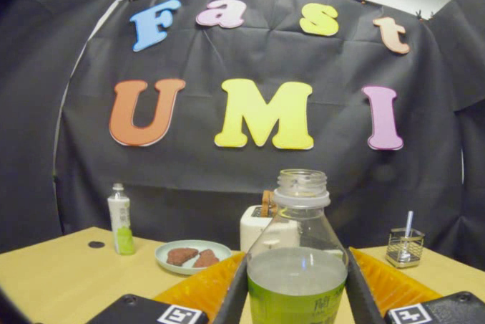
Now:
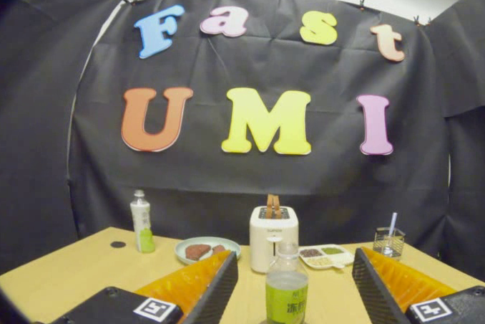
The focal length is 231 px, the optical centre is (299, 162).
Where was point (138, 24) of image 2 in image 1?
[134, 18]
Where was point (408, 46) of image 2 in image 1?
[412, 39]
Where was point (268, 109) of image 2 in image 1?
[266, 100]
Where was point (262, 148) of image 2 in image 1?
[260, 142]
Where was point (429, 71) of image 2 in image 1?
[435, 65]
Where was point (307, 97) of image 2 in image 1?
[308, 88]
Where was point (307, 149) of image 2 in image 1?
[309, 143]
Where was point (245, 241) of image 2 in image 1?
[236, 243]
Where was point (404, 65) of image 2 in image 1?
[409, 58]
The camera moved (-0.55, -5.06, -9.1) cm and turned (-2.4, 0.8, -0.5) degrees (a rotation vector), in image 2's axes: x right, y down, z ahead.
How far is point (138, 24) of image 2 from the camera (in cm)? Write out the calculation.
Match in image 1: (134, 18)
Lens distortion: too large to triangulate
Estimated depth ≈ 70.6 cm
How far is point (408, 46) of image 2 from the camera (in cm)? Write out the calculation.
Match in image 1: (412, 39)
Lens distortion: too large to triangulate
Estimated depth ≈ 104.6 cm
